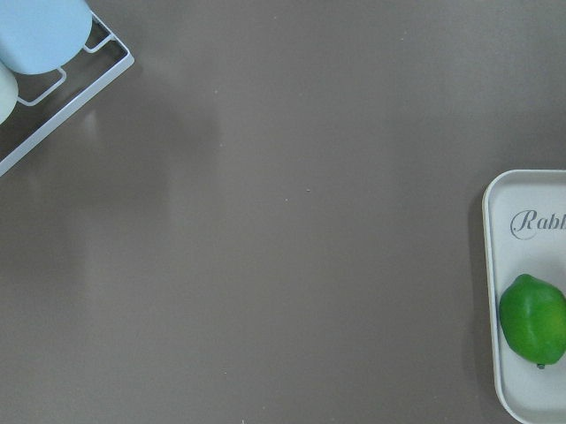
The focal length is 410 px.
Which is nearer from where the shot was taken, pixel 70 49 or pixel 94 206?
pixel 70 49

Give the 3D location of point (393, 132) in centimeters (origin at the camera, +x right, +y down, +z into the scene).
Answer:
(10.5, -7.8, 39.1)

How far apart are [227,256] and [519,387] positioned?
0.914ft

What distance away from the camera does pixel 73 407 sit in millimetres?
342

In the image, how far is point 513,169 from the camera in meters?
0.389

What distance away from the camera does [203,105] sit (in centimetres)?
38.9

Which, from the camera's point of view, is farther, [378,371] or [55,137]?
[55,137]

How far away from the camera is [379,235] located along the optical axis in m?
0.374

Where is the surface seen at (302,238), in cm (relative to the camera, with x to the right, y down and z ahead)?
(1.7, 2.1, 37.2)

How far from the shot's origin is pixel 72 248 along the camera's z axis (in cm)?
36.4

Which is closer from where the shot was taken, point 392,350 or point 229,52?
point 392,350

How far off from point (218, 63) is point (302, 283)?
22.4 centimetres

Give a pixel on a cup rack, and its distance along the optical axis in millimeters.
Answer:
[53, 79], 384 millimeters

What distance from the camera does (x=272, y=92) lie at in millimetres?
394

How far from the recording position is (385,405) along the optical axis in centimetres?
35.0

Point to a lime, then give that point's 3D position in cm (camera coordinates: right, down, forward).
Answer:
(532, 320), at (19.7, 8.4, 32.4)

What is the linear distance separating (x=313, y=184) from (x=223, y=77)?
0.443ft

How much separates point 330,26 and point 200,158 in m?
0.185

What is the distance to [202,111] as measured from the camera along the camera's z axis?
0.388 meters
